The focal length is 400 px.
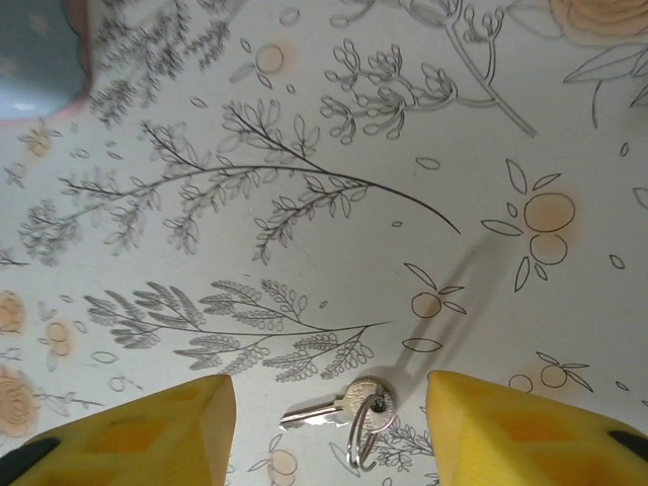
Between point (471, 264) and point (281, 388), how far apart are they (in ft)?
0.239

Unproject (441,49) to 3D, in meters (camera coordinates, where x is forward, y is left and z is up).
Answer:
(0.111, -0.032, 0.055)

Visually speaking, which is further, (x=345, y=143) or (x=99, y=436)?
(x=345, y=143)

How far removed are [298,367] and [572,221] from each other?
0.092 metres

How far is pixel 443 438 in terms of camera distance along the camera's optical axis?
8.4 cm

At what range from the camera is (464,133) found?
4.38 inches

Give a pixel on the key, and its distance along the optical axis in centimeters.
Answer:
(339, 404), 12.7 centimeters

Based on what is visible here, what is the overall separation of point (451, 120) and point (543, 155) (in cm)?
2.6

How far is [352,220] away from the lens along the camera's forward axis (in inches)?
4.76

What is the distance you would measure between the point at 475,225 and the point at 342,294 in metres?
0.044

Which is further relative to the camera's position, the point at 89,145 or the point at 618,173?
the point at 89,145

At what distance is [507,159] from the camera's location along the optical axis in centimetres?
10.9

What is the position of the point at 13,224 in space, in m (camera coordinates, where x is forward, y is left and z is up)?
(0.153, 0.123, 0.007)

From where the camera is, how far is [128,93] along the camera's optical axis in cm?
13.6

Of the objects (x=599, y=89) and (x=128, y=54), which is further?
(x=128, y=54)

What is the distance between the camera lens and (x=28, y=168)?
0.149m

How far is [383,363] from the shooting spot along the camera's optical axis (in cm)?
12.2

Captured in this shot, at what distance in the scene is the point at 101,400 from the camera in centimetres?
15.0
